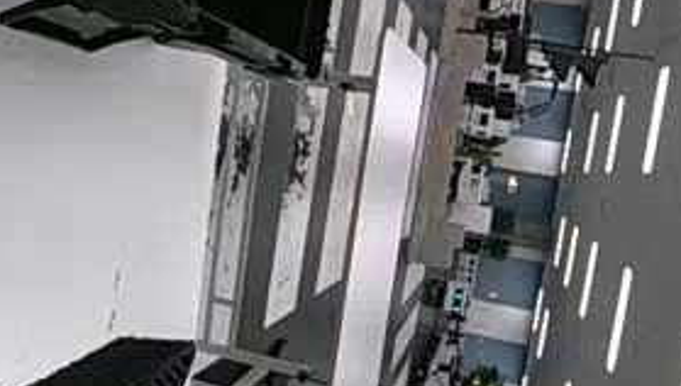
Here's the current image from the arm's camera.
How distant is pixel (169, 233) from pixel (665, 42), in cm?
717.8 centimetres
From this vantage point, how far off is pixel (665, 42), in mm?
6076 millimetres
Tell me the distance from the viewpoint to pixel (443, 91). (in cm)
687.1 centimetres
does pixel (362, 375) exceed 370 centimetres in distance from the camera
No
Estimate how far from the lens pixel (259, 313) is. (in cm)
269.6 centimetres
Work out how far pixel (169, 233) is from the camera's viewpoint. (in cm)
54.9 centimetres
